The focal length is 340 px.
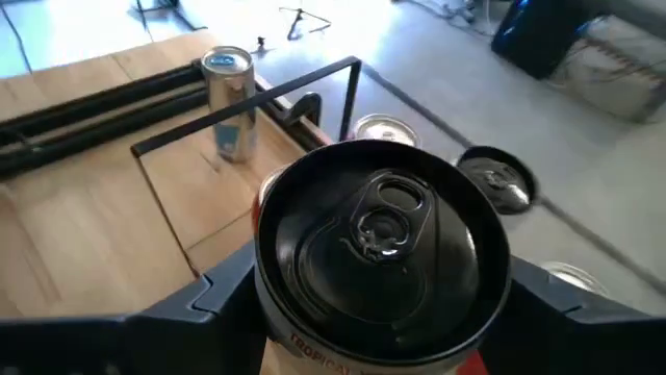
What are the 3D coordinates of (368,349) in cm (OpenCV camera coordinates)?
(0.6, 3.2, 6.8)

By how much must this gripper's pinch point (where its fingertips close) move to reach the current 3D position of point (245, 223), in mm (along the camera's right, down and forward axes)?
(-105, 17, 232)

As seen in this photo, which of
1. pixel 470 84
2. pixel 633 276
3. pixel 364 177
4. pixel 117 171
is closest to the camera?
pixel 364 177

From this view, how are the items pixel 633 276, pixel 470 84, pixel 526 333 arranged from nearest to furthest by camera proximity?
pixel 526 333 → pixel 633 276 → pixel 470 84

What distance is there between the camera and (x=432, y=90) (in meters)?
2.13

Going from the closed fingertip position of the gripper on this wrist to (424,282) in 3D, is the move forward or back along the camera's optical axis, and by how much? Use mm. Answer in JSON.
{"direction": "back", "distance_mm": 32}

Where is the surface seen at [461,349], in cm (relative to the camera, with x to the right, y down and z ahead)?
(2.4, 3.2, 6.6)

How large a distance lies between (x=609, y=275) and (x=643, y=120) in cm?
147.3

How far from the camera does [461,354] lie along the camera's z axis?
2.62 inches

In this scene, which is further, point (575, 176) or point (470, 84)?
point (470, 84)

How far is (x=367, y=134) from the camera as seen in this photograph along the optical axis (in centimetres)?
26.5

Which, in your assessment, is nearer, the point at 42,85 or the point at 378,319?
the point at 378,319

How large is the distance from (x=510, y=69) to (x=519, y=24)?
0.31m

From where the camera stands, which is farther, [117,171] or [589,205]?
[589,205]

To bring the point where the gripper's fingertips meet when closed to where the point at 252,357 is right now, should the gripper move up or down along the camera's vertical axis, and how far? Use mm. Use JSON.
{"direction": "down", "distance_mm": 21}

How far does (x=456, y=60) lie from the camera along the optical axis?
2406 mm

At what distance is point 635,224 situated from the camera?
169.4 cm

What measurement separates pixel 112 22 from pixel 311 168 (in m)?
2.61

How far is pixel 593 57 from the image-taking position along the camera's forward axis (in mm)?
2599

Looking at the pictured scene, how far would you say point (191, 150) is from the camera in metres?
0.45

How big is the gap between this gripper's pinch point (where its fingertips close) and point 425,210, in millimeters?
29

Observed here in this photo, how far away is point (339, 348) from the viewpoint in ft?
0.21

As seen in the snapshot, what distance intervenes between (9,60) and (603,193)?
3191 mm

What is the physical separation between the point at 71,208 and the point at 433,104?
6.406 ft

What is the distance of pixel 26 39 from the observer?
5.995ft

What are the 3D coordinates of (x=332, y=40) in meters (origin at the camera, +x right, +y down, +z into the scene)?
(-0.041, -1.020, 2.323)

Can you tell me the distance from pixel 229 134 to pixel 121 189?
14.1cm
